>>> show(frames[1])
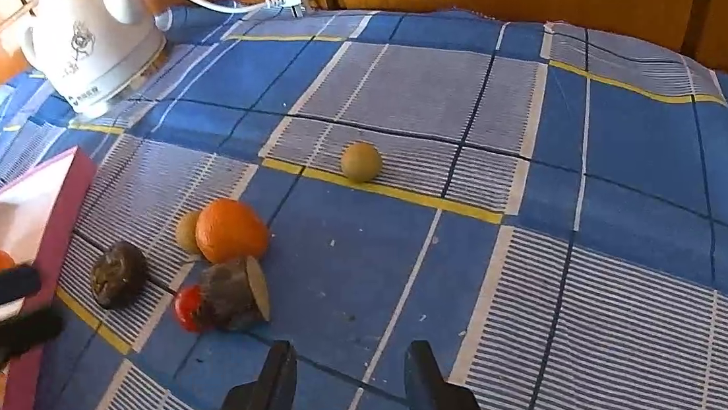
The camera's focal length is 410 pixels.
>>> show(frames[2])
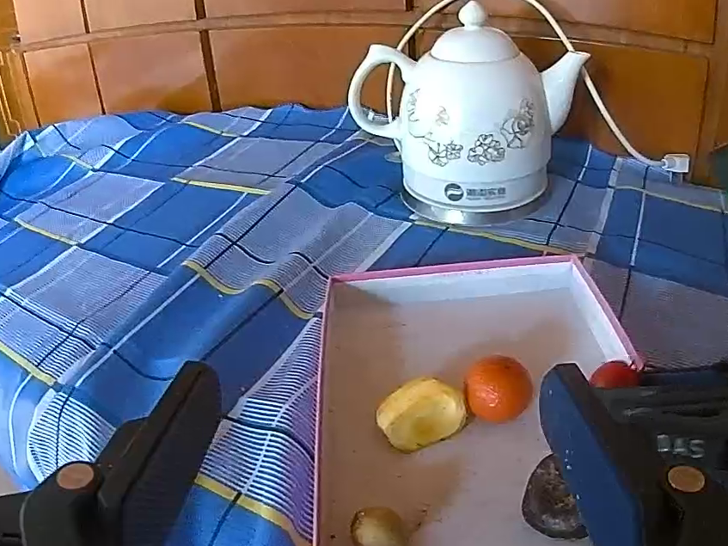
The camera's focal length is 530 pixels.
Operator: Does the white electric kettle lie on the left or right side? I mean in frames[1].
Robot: left
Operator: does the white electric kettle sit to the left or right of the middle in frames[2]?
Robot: right
